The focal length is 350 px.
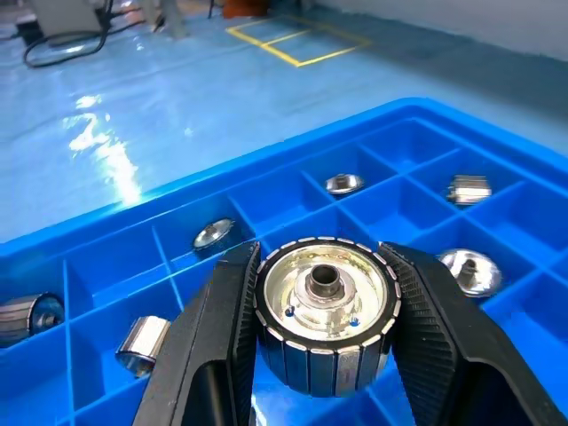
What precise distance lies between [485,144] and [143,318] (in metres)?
0.231

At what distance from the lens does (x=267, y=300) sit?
0.266 feet

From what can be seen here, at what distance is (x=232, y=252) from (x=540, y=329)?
174 mm

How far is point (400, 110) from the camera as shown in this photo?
260mm

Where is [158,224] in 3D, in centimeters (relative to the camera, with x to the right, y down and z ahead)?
(-7.4, 0.6, 21.3)

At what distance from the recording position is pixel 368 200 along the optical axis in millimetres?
225

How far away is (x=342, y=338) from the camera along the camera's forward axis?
7.2 cm

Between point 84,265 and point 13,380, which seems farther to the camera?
point 84,265

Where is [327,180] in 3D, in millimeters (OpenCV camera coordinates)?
(35, -24, 255)

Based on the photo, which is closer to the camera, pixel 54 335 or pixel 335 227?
pixel 54 335

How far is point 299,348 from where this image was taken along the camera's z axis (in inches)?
2.79

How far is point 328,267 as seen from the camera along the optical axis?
0.270 feet

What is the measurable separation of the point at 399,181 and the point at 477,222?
0.172 ft

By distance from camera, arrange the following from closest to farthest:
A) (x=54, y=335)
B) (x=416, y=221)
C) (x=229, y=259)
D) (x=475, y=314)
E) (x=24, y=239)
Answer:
(x=475, y=314) < (x=229, y=259) < (x=54, y=335) < (x=24, y=239) < (x=416, y=221)

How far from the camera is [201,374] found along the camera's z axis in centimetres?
5.8

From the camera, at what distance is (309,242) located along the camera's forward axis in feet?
0.310

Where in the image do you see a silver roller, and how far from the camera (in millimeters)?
(323, 311), 77 millimeters

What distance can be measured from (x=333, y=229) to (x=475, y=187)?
0.094 meters
